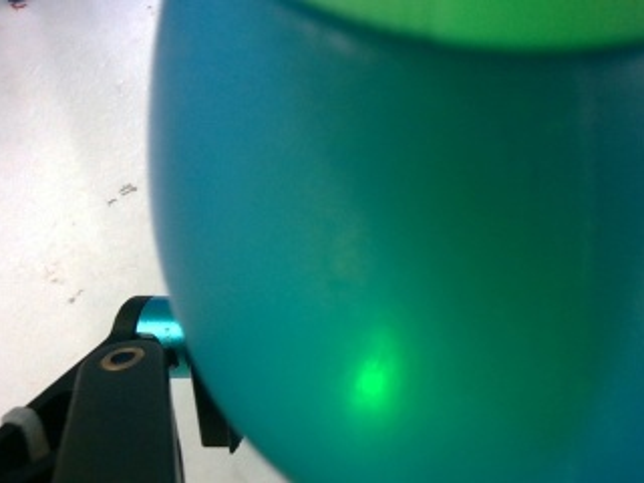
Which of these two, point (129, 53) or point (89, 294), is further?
point (129, 53)

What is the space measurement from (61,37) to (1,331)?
0.197 metres

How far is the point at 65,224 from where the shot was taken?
8.84 inches

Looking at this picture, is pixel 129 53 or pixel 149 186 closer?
pixel 149 186

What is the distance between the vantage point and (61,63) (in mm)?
283

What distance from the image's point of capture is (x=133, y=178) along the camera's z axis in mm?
233

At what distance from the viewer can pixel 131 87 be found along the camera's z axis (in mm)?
266

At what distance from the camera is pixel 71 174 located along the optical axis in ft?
0.785

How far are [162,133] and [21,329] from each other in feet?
0.371

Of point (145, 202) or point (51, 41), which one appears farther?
point (51, 41)

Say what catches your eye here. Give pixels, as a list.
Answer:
- bottle [471, 250]

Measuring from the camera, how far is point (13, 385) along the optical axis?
0.191 meters

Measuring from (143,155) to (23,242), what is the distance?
7.0 cm

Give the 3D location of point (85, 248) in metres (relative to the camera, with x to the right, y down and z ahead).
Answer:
(-0.113, 0.003, 0.218)

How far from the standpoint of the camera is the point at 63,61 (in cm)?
28.3

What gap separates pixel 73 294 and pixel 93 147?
0.281ft

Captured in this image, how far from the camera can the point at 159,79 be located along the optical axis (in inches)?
10.11

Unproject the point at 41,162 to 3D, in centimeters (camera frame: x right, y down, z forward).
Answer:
(-15.0, -4.3, 24.5)
